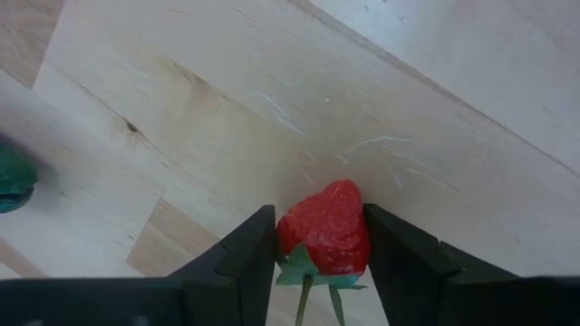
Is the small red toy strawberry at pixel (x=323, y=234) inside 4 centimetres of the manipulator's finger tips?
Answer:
yes
